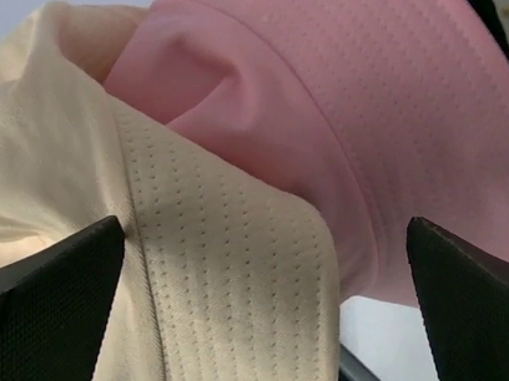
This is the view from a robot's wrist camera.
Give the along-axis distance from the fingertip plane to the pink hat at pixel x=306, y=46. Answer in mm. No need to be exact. The approach depth from the fingertips to the pink hat at pixel x=306, y=46 is about 64 millimetres.
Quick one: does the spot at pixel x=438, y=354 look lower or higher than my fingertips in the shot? The spot at pixel x=438, y=354 is lower in the shot.
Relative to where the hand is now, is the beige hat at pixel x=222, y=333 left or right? In the photo, the beige hat at pixel x=222, y=333 is found to the left of the gripper.
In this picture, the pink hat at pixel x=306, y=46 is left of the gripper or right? The side of the gripper that the pink hat at pixel x=306, y=46 is on is the right.
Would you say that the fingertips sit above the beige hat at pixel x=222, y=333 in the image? Yes.
